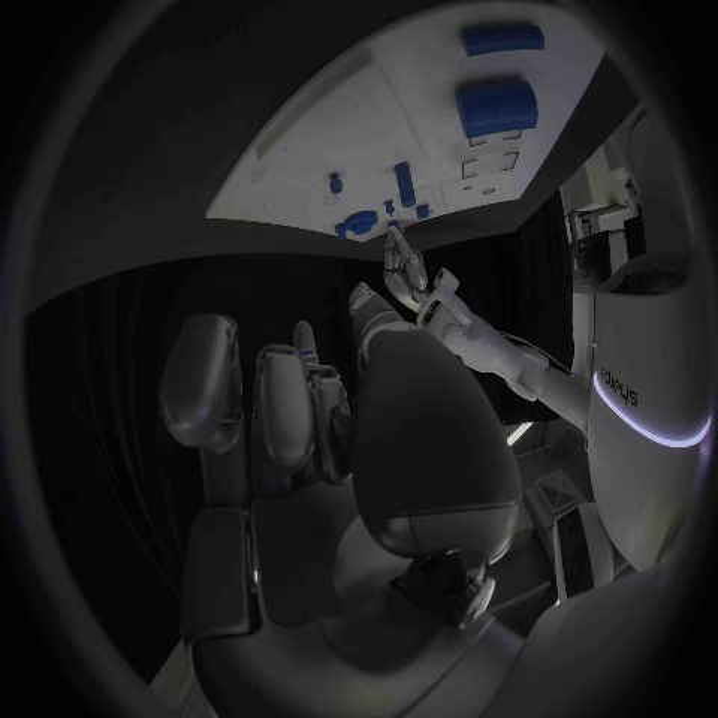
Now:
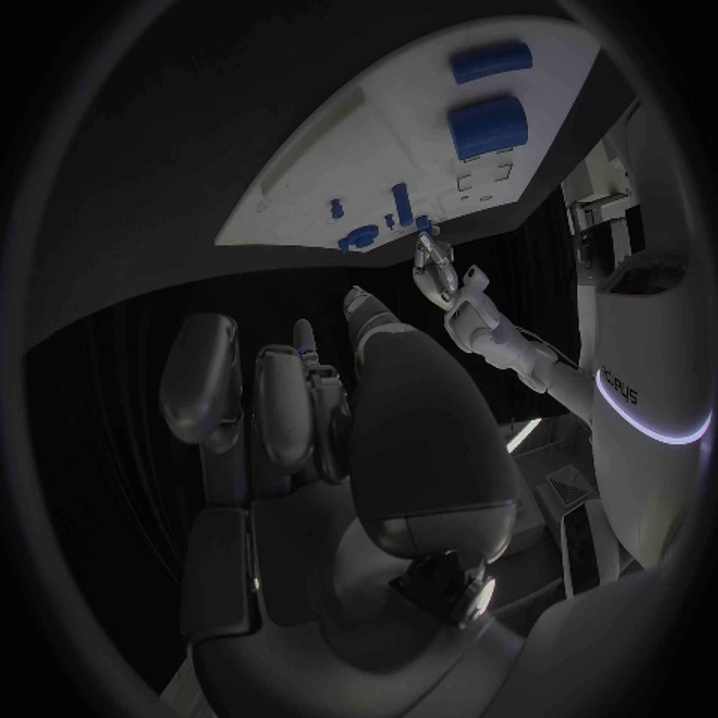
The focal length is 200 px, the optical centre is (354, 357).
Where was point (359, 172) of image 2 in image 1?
[362, 144]
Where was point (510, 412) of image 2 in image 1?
[502, 415]
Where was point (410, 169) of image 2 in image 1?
[415, 148]
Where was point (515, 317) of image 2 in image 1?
[506, 322]
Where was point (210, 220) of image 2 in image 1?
[201, 188]
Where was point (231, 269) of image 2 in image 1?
[222, 248]
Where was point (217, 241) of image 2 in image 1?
[209, 213]
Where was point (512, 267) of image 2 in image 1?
[508, 271]
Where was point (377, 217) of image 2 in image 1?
[377, 202]
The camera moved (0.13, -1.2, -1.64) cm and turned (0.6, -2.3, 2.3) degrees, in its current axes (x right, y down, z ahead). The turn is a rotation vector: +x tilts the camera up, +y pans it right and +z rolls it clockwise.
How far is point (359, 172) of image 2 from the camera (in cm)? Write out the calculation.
Match in image 1: (362, 144)
Lens distortion: too large to triangulate
Depth ≈ 15.5 cm
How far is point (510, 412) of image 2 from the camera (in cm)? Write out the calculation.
Match in image 1: (502, 415)
Lens distortion: too large to triangulate
Depth ≈ 117.6 cm
